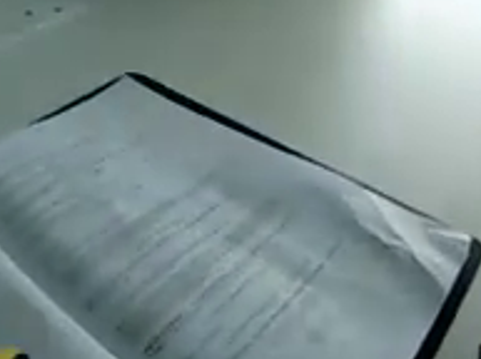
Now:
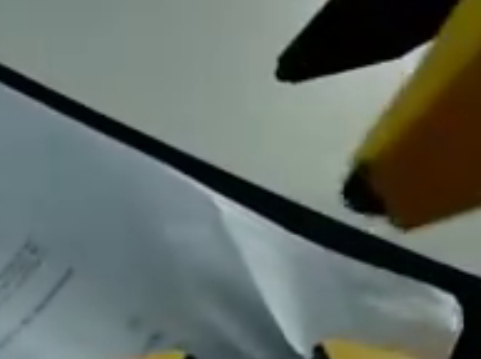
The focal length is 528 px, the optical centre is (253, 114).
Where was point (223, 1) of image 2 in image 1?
[338, 93]
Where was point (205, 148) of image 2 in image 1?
[344, 170]
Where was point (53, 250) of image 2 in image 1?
[283, 205]
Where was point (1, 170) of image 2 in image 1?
[238, 166]
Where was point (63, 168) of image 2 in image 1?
[276, 169]
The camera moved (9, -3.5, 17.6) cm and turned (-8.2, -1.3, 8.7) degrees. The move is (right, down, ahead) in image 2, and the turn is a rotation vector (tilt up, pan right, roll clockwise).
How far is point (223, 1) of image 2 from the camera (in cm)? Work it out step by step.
In image 1: (338, 93)
Lens distortion: small
With the camera's turn undone = (338, 93) rotated by (8.2, 1.3, -8.7) degrees = (342, 2)
Shift in x = 342 - 223 = 119 px
Pixels from centre = 342 - 253 = 89 px
Depth = (focal length * move right - pixels from centre * move ahead) / shift = (528 * 9 - 89 * 17.6) / 119 = (4752 - 1566.4) / 119 = 3185.6 / 119 = 26.8 cm
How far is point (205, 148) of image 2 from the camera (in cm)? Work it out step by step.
In image 1: (344, 170)
Lens distortion: small
With the camera's turn undone = (344, 170) rotated by (8.2, 1.3, -8.7) degrees = (358, 79)
Shift in x = 358 - 205 = 153 px
Pixels from centre = 358 - 253 = 105 px
Depth = (focal length * move right - pixels from centre * move ahead) / shift = (528 * 9 - 105 * 17.6) / 153 = (4752 - 1848) / 153 = 2904 / 153 = 19.0 cm
